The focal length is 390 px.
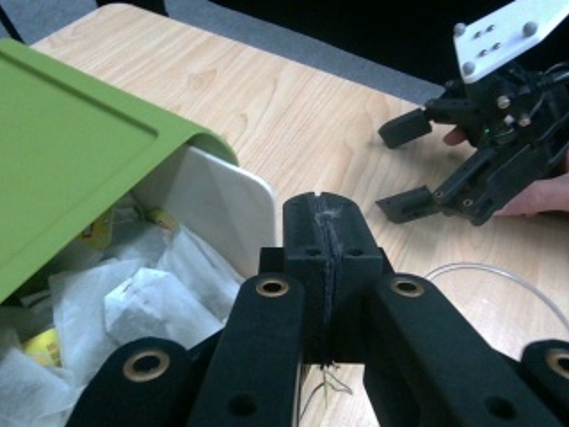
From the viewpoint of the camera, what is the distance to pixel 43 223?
13.1cm

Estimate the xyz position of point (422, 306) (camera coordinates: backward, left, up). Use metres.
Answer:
(-0.070, -0.025, -0.017)

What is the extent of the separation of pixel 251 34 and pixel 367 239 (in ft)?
5.420

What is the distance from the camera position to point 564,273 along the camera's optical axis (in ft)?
0.927

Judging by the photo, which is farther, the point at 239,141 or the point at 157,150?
the point at 239,141

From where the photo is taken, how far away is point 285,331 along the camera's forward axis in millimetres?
63

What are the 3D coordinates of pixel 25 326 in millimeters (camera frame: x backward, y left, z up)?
(-176, 119, -52)

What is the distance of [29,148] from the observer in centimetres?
15.2

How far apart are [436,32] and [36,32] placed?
1.500 m

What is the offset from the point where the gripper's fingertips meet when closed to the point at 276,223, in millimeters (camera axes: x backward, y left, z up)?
(-59, 12, 3)

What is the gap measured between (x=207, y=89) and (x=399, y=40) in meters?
0.999

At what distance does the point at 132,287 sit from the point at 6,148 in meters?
0.077

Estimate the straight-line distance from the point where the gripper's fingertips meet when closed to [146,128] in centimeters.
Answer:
9.1

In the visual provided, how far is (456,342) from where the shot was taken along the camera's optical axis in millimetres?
60

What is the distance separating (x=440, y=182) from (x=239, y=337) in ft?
1.001

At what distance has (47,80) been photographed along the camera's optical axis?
0.582 feet

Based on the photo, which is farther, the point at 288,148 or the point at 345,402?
the point at 288,148

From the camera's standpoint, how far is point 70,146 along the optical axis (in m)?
0.153

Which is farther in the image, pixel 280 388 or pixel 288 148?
pixel 288 148

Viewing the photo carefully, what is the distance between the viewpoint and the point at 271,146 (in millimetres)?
341

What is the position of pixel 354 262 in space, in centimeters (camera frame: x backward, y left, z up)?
(-8.3, -1.5, -1.0)

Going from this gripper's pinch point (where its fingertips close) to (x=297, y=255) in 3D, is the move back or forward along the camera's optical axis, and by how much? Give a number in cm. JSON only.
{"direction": "back", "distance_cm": 2.9}

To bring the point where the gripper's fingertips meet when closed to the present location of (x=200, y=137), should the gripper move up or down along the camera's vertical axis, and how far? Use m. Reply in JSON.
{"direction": "up", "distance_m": 0.039}

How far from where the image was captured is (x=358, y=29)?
1.238 m

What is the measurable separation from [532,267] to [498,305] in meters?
0.047

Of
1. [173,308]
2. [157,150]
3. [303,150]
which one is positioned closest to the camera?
[157,150]

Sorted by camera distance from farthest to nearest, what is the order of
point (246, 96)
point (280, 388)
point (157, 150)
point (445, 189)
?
point (246, 96) → point (445, 189) → point (157, 150) → point (280, 388)
